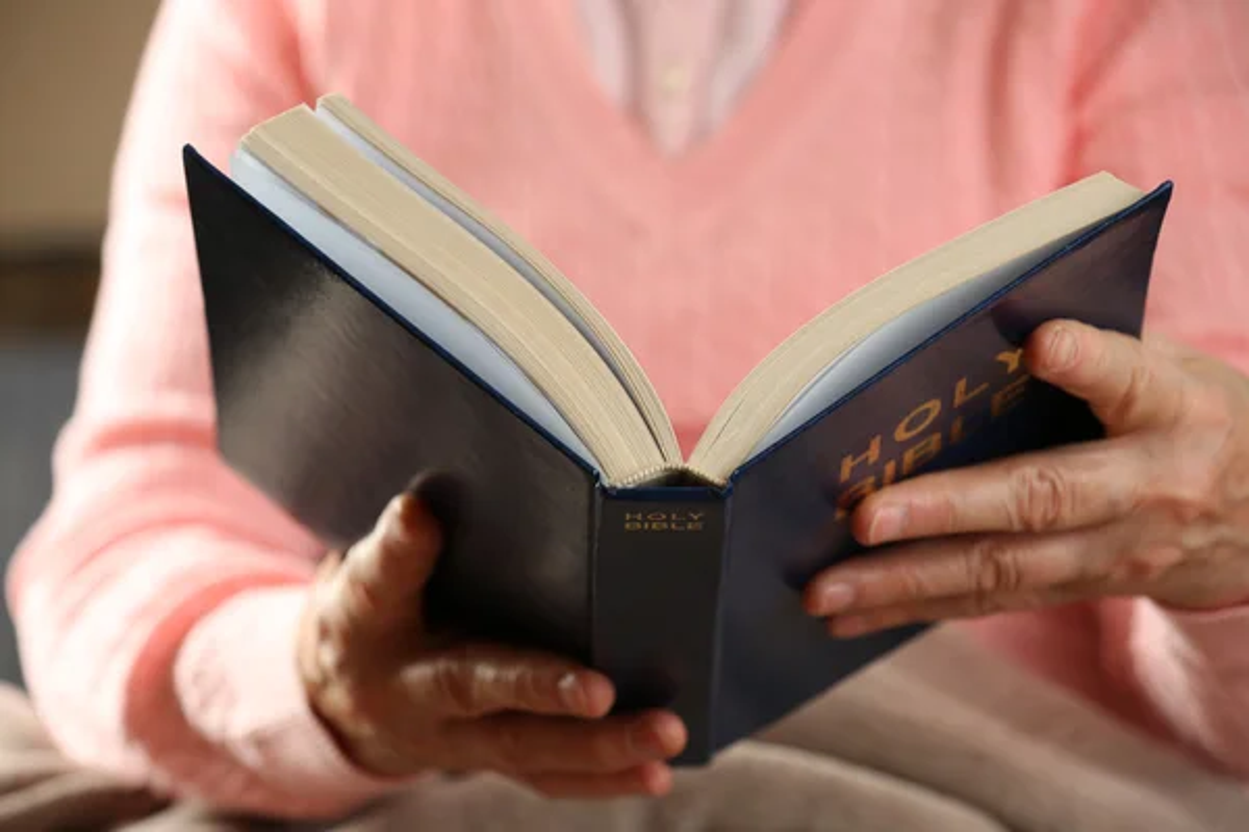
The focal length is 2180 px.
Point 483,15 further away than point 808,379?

Yes.

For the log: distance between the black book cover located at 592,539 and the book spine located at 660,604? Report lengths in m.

0.035 meters.

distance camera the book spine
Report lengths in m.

0.579 meters.

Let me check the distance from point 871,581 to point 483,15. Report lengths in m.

0.295 meters.

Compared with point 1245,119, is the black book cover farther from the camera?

No.

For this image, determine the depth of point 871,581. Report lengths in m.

0.629 meters.

